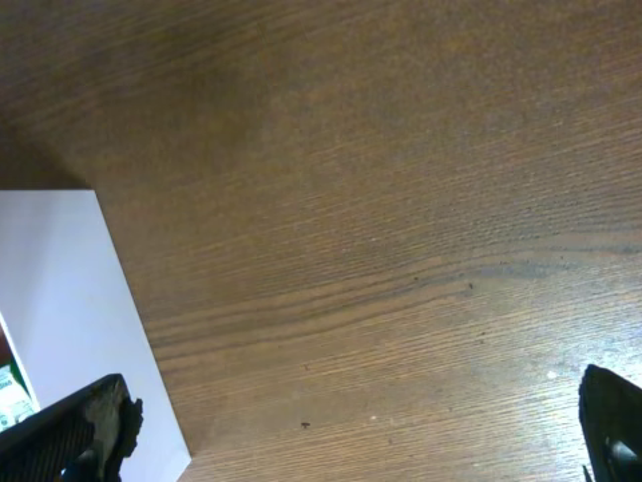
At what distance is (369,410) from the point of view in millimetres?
270

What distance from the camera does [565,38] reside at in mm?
227

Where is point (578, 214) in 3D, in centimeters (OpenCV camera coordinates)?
(14.5, -1.5, 23.7)

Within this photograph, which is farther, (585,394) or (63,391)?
(63,391)

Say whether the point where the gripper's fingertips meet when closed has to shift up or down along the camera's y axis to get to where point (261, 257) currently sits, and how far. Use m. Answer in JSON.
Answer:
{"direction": "up", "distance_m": 0.024}

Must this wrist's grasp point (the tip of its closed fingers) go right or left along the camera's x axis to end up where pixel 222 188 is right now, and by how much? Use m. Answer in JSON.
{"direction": "left", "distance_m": 0.063}

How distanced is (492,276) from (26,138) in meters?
0.303

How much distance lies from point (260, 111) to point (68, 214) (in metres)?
0.125

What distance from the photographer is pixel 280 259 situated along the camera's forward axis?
0.267 metres

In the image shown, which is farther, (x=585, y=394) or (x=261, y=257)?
(x=261, y=257)

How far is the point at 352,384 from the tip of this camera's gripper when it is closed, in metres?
0.184

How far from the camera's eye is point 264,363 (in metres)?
0.277

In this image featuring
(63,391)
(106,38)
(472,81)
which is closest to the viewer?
(63,391)

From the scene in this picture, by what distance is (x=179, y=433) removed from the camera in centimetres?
29.2

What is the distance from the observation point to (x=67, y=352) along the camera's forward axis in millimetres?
223

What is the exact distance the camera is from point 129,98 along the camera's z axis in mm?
269

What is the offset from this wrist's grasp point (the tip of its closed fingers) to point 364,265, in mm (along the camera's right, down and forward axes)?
(22, -20, 164)

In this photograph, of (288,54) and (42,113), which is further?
(42,113)

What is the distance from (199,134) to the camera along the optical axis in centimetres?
26.5

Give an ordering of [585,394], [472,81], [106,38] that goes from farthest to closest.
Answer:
[106,38]
[472,81]
[585,394]

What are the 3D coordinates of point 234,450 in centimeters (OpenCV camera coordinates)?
(-5.7, 13.8, 28.8)

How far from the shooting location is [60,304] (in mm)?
228

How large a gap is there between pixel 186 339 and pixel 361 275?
12.1cm

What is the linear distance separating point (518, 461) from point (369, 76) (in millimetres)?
247

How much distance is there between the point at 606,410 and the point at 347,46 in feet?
0.729

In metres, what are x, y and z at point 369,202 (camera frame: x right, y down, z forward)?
(0.029, -0.022, 0.254)

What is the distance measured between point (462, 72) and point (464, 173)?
0.056 m
